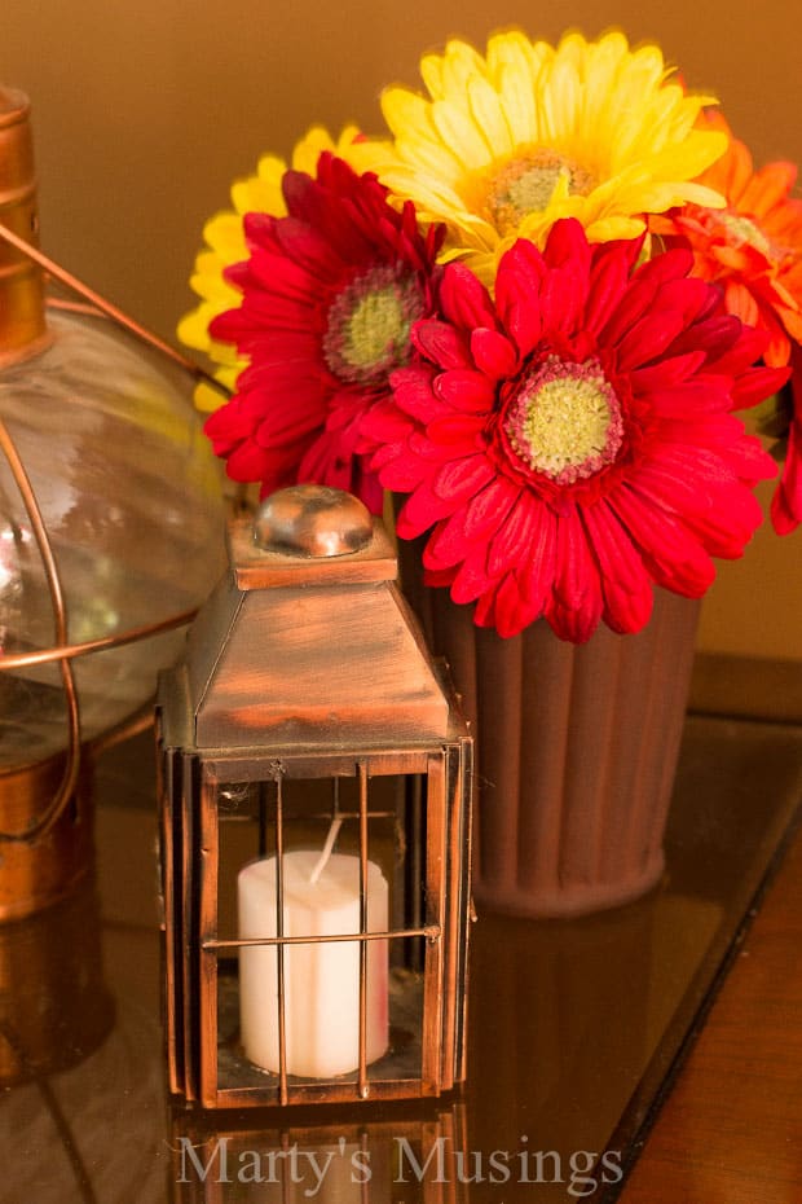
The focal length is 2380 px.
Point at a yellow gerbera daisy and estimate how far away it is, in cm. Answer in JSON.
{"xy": [541, 143], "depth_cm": 64.6}
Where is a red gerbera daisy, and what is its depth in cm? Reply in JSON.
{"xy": [576, 434], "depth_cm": 61.0}
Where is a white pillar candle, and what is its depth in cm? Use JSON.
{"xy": [311, 965], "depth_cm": 61.1}
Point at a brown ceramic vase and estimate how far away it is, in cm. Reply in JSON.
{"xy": [568, 752], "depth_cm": 67.5}
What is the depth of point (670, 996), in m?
0.66
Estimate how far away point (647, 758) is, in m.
0.69
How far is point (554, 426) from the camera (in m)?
0.61
